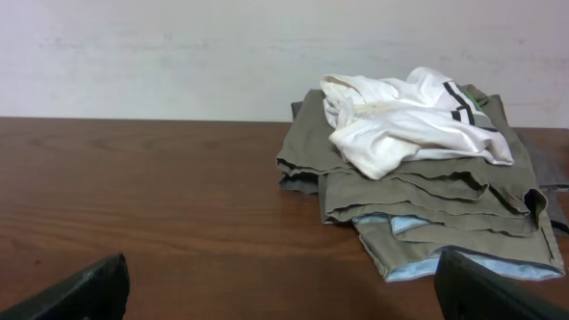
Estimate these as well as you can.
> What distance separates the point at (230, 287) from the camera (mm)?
288 millimeters.
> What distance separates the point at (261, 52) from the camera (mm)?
558 millimeters.
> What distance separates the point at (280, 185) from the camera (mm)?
433 millimeters.
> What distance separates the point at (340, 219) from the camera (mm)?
336 millimeters.
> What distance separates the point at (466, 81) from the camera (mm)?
571 millimeters.
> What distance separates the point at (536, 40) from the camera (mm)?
532 millimeters.
